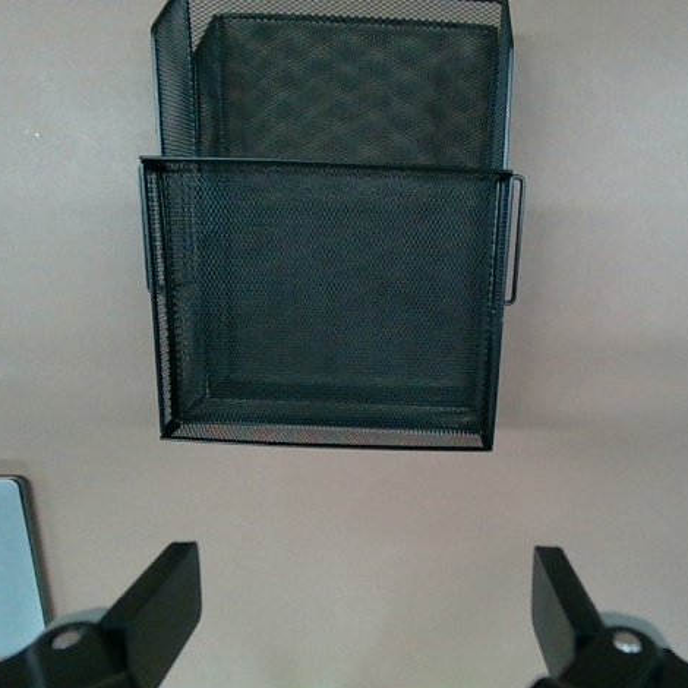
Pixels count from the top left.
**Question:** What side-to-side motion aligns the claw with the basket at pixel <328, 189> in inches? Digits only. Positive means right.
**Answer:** -2.3

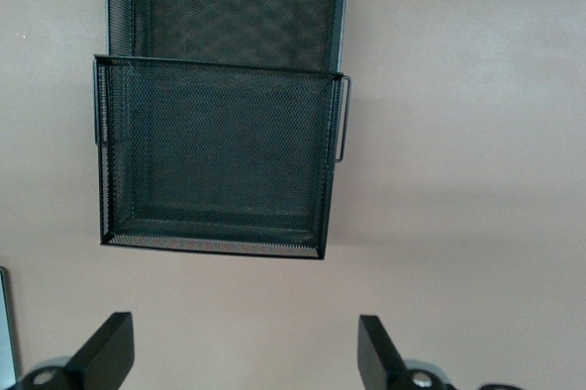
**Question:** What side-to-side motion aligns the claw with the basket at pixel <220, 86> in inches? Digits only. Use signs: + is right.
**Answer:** -2.4

